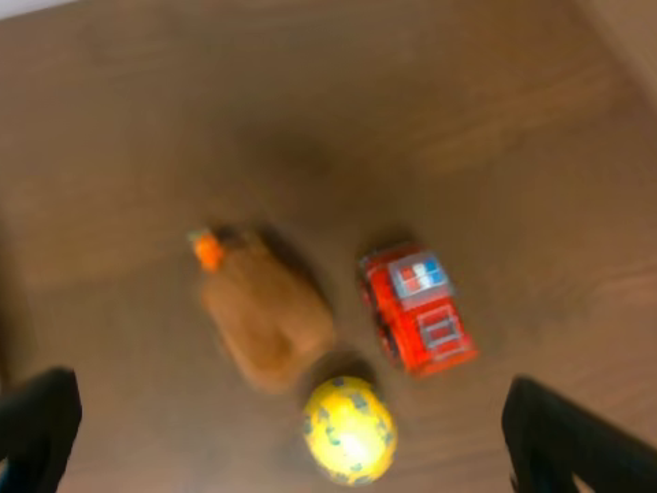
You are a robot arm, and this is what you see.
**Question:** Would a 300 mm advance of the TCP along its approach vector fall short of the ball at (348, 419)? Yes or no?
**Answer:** no

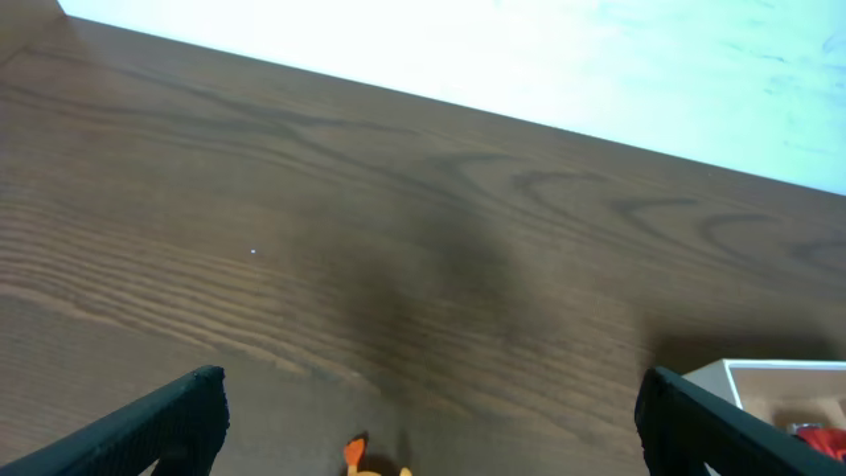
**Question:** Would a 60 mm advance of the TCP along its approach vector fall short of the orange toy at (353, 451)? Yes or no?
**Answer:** yes

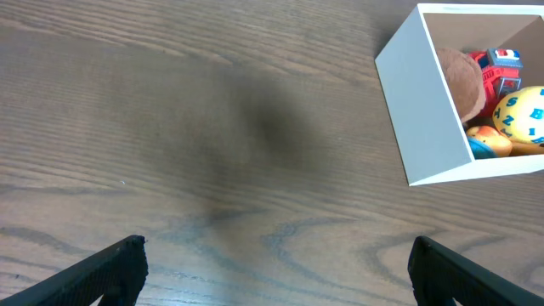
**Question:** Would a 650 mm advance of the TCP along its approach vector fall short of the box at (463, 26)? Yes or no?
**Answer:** no

